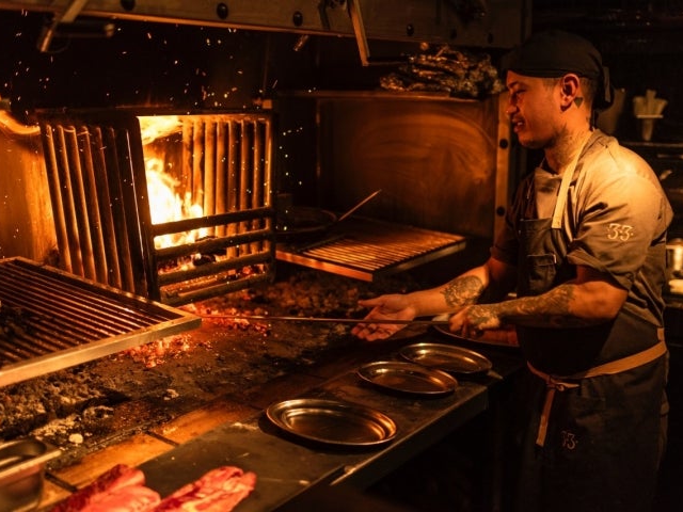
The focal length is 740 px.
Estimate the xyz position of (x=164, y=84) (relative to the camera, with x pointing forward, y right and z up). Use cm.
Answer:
(399, -95, 92)

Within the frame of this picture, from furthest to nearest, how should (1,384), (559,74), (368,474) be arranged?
(559,74) > (368,474) > (1,384)

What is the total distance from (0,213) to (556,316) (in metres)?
2.53

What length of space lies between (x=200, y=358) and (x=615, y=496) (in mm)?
2050

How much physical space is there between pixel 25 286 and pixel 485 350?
7.55 ft

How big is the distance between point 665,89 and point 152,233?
4047 mm

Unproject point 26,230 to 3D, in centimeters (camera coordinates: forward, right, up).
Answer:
(351, -149, 12)

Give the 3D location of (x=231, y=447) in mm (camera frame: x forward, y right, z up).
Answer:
(2748, -410, -711)

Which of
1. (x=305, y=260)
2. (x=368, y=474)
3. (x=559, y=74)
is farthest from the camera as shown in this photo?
(x=305, y=260)

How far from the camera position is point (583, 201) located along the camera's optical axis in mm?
3234

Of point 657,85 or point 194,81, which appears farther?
point 657,85

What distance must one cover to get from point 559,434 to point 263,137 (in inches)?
82.8

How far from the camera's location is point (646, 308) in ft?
10.8

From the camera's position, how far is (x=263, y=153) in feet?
12.9

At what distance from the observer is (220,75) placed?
432cm

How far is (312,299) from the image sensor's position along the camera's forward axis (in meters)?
4.34

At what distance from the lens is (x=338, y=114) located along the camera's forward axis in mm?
5228

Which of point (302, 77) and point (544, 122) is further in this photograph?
point (302, 77)

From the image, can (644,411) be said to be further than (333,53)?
No

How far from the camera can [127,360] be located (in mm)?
3495

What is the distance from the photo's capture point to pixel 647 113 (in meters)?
5.17

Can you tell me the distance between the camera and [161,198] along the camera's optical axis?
382 cm

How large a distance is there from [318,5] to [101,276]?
1.54 metres
